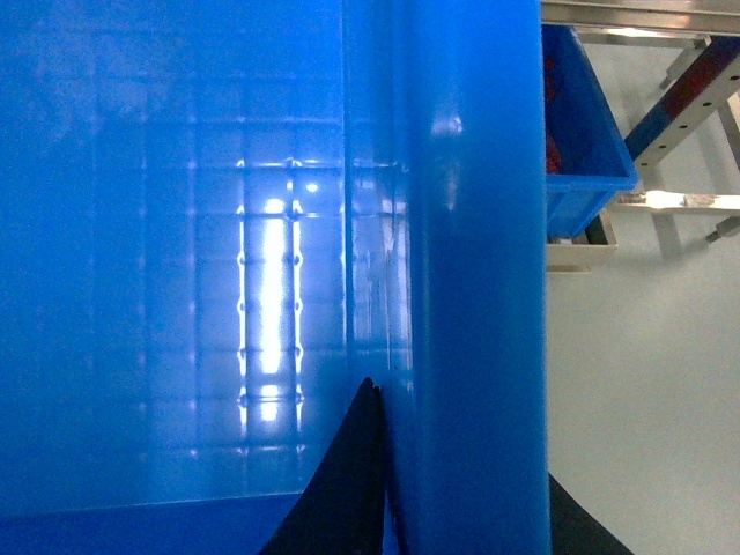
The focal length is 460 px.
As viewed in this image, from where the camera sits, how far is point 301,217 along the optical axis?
220mm

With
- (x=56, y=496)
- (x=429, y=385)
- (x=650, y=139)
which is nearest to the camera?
(x=429, y=385)

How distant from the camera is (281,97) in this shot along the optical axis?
0.22 meters

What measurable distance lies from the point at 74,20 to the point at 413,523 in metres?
0.26

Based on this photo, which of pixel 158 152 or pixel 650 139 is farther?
pixel 650 139

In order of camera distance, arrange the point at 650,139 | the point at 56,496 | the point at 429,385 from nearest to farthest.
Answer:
1. the point at 429,385
2. the point at 56,496
3. the point at 650,139

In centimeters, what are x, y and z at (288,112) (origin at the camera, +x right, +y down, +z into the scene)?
(-4.2, -8.3, 22.1)

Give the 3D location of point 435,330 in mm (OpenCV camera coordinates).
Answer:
(8, 6, 60)

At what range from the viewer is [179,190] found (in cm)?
21.5

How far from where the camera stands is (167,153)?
0.704 feet

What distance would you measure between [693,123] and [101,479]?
0.85m

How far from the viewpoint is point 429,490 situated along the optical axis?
0.202 feet

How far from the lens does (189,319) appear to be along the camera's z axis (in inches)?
8.44

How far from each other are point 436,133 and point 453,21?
0.02 m

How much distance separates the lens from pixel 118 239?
0.21 m

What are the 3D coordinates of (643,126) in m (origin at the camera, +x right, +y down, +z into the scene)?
(0.500, -0.301, 0.867)

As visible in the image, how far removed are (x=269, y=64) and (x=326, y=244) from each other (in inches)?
3.57

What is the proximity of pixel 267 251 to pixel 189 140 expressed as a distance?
0.207 ft

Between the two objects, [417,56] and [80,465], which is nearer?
[417,56]

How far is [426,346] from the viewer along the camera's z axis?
6.1cm

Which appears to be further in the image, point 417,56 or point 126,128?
point 126,128

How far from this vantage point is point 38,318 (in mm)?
206

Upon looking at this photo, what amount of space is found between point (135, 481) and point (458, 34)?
0.22 meters
